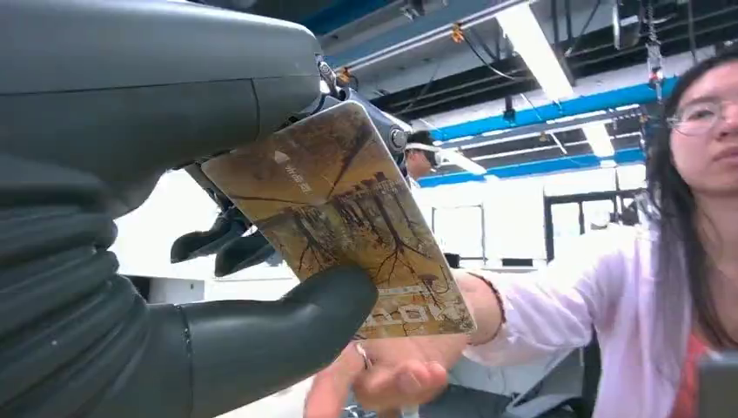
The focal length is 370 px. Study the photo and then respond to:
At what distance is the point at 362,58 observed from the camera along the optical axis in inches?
110.01

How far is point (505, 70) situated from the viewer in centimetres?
328.9

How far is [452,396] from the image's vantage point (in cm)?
256.4

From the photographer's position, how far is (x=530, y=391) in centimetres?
240.4

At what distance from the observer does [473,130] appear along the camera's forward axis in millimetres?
4444

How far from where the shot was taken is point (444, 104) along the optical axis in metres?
3.919

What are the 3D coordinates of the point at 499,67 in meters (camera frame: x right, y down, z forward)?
(1.123, -1.292, 3.341)

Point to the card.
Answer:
(383,244)

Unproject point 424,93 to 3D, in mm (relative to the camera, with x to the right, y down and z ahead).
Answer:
(510, -1196, 3798)

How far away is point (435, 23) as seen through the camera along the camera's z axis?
2.449 m

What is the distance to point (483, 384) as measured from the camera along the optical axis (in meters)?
2.596
